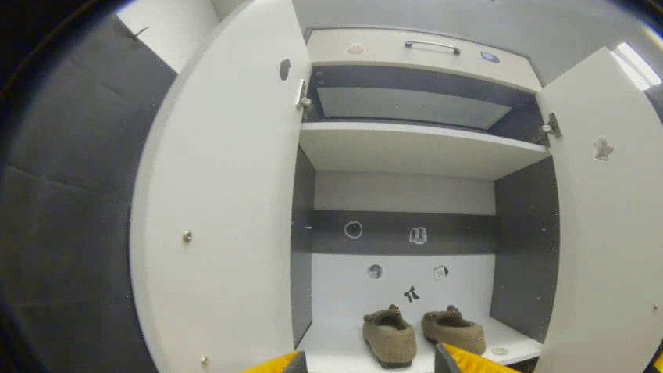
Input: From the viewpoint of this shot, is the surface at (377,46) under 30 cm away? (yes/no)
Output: no
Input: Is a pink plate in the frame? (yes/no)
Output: no
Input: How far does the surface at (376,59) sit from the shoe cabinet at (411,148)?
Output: They're about 22.5 cm apart.
